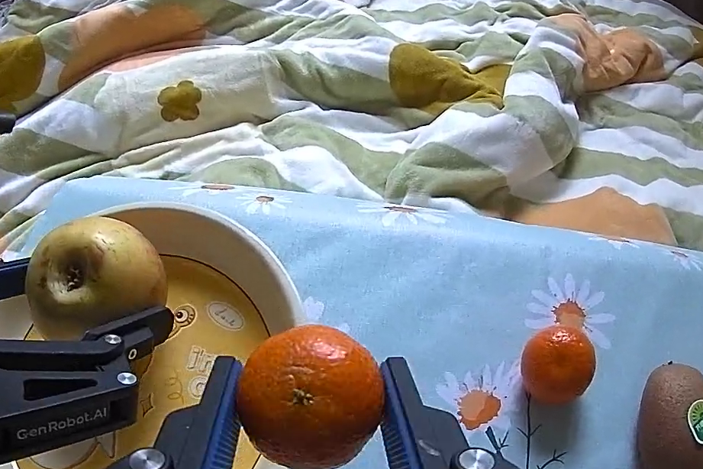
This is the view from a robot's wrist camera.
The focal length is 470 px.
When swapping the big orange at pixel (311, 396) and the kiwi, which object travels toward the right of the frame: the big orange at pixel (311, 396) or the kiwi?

the big orange

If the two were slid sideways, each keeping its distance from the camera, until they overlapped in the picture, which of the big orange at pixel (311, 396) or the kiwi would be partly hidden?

the kiwi

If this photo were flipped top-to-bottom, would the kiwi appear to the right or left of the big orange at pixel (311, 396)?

right

